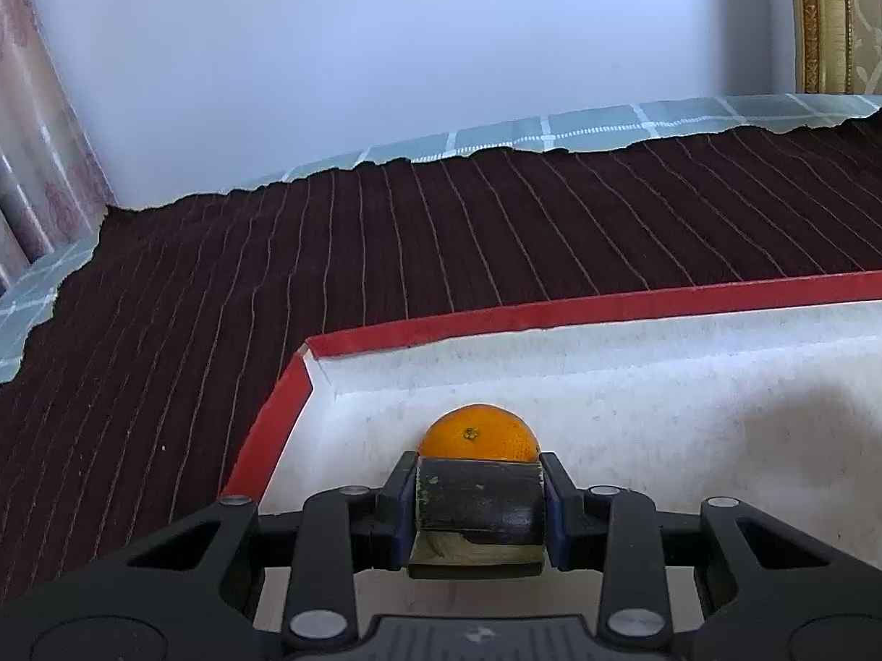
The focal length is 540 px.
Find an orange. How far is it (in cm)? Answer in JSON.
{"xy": [490, 433], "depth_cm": 16.1}
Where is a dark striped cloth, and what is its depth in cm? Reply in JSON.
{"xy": [128, 410], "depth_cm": 26.9}
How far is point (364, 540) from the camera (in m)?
0.097
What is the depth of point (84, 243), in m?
0.573
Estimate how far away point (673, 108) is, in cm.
45.5
